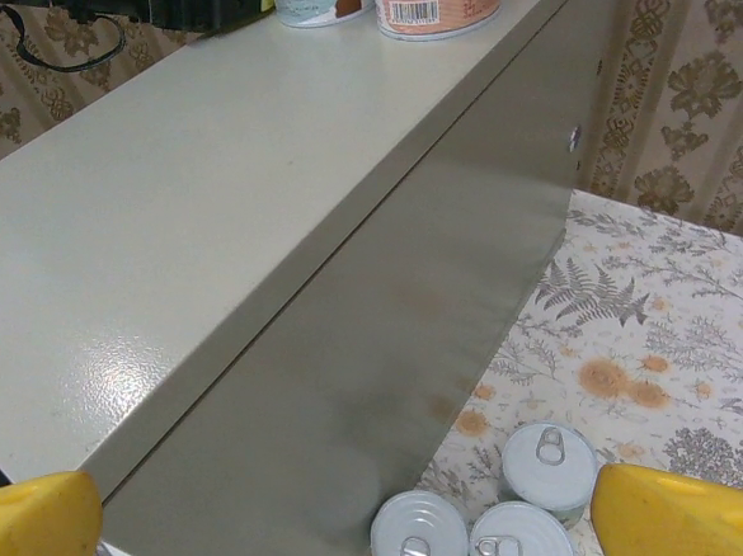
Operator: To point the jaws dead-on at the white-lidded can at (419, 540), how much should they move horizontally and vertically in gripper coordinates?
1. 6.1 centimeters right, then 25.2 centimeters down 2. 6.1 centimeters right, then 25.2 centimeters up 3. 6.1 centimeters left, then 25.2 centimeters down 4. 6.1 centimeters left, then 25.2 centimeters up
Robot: 1. 6.1 centimeters right, then 25.2 centimeters down
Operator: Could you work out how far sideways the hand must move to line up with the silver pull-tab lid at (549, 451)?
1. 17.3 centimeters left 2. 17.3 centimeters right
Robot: 2. 17.3 centimeters right
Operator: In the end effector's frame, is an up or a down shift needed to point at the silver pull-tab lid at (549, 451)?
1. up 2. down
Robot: 2. down
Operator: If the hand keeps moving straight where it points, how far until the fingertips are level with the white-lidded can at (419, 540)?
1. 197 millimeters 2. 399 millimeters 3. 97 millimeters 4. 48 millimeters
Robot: 1. 197 millimeters
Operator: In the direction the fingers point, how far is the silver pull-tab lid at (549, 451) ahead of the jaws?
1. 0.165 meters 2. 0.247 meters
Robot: 2. 0.247 meters
